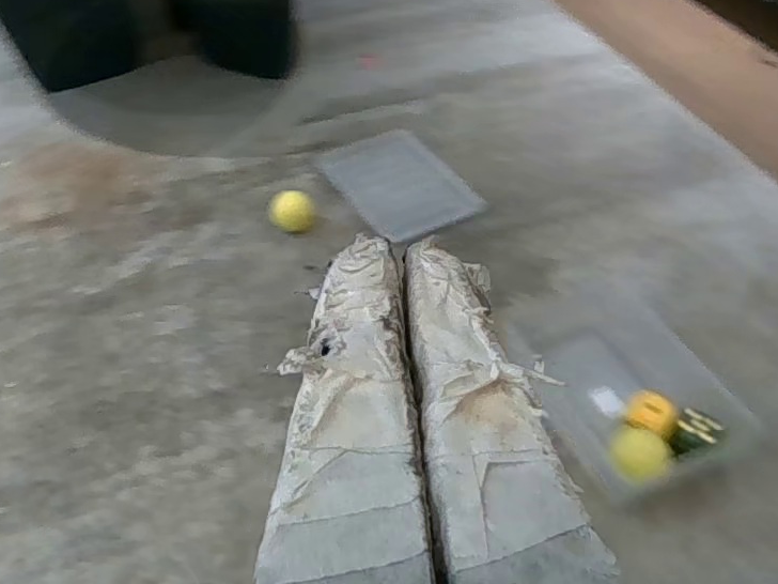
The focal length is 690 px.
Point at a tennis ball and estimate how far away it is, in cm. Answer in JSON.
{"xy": [642, 455], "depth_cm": 74.6}
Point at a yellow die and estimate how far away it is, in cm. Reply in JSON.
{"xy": [652, 412], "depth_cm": 78.6}
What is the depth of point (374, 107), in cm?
137.4
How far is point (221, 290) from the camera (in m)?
1.04
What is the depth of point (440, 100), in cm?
138.0
